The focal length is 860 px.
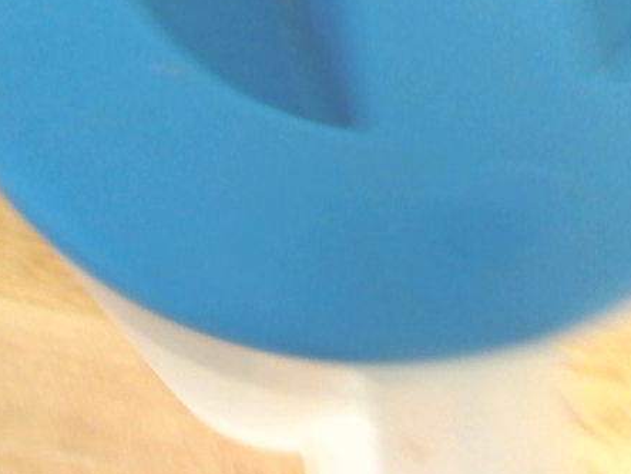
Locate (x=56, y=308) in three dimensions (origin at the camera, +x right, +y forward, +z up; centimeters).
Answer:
(-10.1, 33.6, -2.8)

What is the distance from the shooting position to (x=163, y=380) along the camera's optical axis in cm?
33.1

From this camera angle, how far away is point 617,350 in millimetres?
350

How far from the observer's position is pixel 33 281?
33.9 cm

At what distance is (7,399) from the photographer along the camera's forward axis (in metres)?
0.32

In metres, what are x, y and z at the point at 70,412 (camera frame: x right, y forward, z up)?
(-0.091, 0.324, -0.065)

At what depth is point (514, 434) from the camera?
33.7cm

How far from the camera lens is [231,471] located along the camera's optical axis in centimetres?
32.3

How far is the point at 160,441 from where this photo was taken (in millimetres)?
324

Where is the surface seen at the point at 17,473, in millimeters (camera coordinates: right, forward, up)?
(-108, 316, -86)

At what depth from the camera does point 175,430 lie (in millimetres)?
325

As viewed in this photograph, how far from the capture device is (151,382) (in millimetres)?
330
